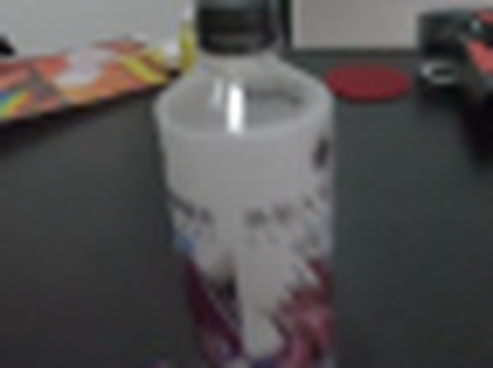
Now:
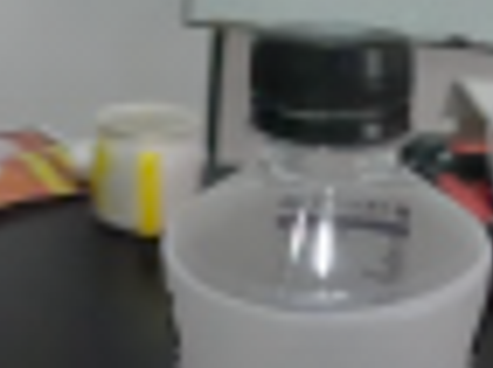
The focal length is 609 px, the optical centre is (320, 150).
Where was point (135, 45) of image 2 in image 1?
out of view
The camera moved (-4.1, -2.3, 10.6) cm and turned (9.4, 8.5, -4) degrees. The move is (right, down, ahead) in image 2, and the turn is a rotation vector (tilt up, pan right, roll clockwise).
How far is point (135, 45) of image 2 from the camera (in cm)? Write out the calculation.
In image 1: out of view, so can't triangulate
Estimated depth ~ 129.3 cm
